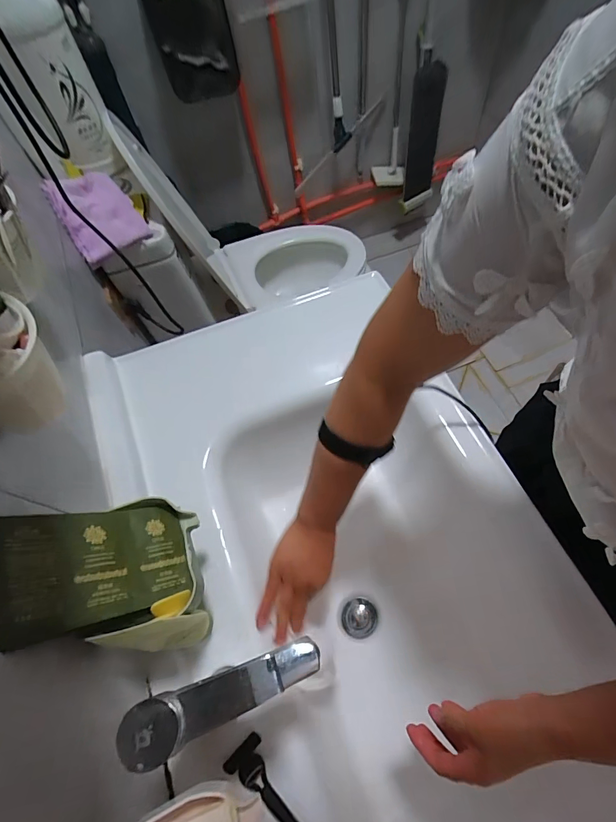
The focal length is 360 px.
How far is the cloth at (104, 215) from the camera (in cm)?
72.3
